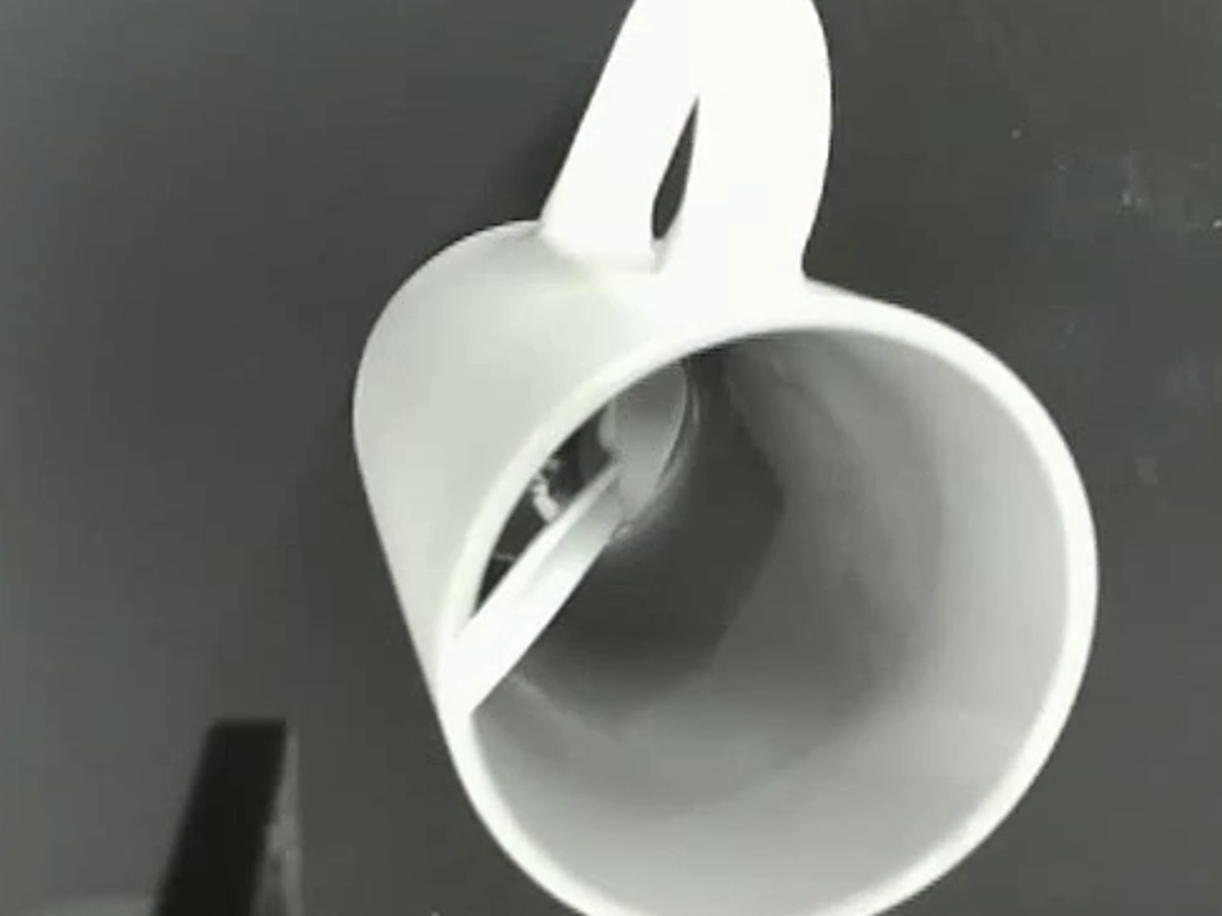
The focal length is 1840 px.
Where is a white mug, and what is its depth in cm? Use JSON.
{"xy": [731, 510], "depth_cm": 35.3}
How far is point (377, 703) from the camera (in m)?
0.361
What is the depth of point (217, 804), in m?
0.138
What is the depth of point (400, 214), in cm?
33.1
